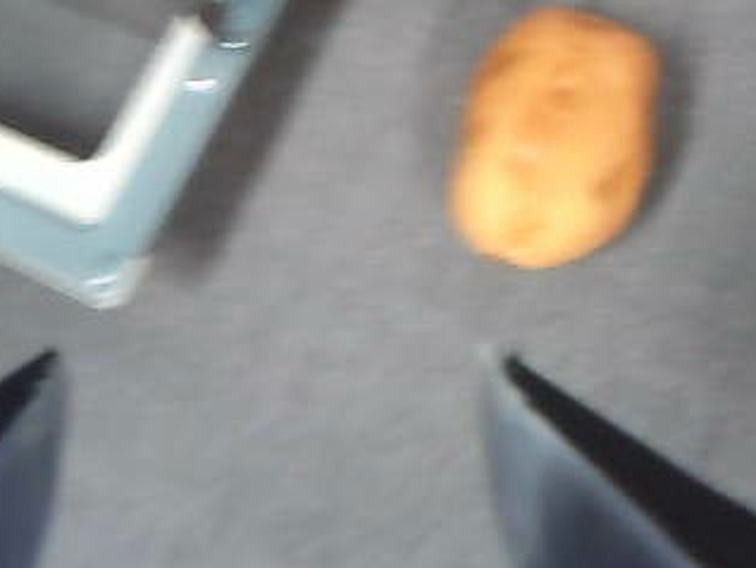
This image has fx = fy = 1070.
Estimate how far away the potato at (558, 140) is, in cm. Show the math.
Actual size ≈ 8.5 cm
Opposite edges: (532, 266), (585, 13)
Apparent size = √((585 - 532)² + (266 - 13)²) = 258 px
Distance = focal length · actual size / apparent size = 1070 · 8.5 / 258 = 35.3 cm
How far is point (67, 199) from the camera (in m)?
0.380
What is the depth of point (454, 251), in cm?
38.8
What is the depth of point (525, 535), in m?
0.115
